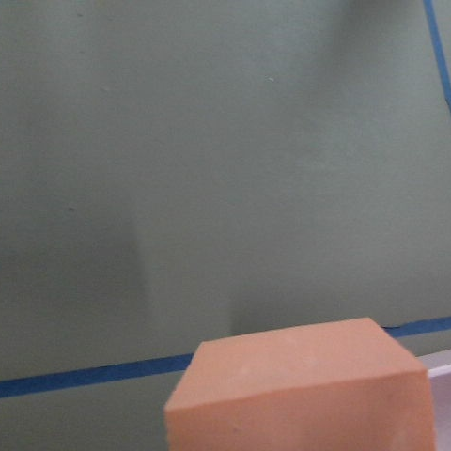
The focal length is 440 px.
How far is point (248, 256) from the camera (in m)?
0.318
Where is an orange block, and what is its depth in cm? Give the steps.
Position in the image: (330, 385)
Edge pixels: (178, 384), (428, 384)
Size in the image = 428 - 178 = 250 px
True size ≈ 9.0 cm
Depth = focal length * true size / size in the image = 440 * 9.0 / 250 = 15.8 cm
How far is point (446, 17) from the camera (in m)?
0.427
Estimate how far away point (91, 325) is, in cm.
28.1
